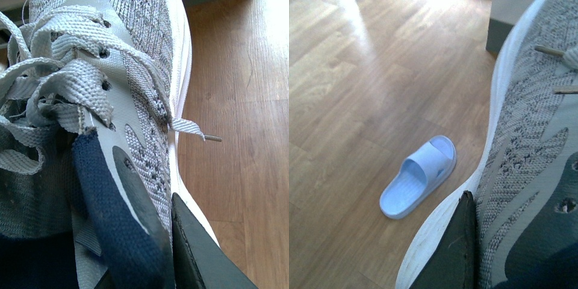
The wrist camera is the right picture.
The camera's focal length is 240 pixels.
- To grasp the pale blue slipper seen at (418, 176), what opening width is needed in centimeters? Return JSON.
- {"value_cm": 10.0}
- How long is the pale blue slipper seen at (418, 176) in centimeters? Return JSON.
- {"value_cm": 23.4}
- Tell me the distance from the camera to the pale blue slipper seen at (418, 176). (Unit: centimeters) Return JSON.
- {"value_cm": 58.5}
